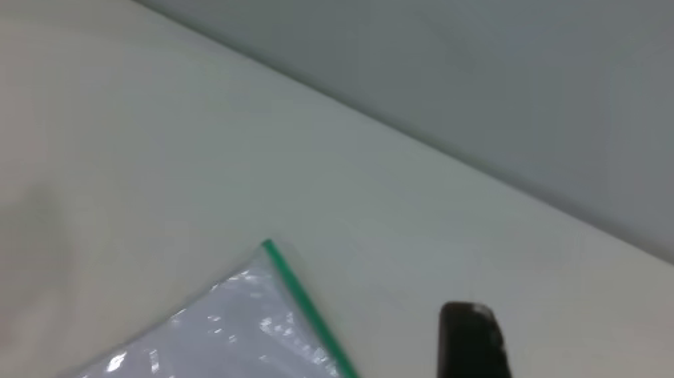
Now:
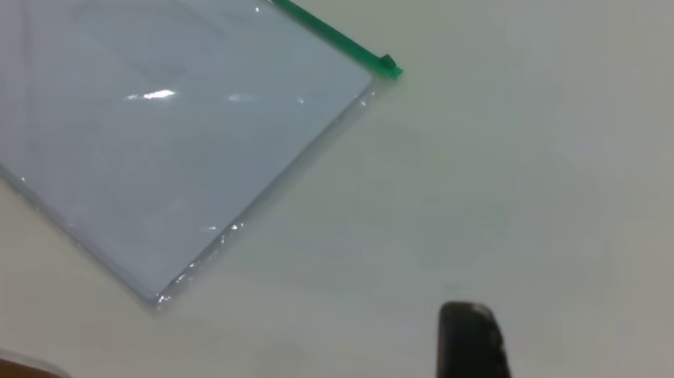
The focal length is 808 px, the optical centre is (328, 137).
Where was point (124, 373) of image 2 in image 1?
out of view
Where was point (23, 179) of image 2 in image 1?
out of view
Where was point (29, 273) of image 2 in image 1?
out of view
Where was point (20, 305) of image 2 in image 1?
out of view
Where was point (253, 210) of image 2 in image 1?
out of view
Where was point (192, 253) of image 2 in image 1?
out of view
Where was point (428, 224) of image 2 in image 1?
out of view
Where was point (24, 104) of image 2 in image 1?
out of view
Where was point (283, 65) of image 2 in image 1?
out of view
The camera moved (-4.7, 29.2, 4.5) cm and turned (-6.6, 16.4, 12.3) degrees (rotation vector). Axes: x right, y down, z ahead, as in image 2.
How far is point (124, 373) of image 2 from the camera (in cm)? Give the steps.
In image 1: out of view, so can't triangulate
Depth by eye ~ 45.1 cm
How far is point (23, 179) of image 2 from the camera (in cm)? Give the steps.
In image 1: out of view, so can't triangulate
Depth by eye ~ 50.4 cm
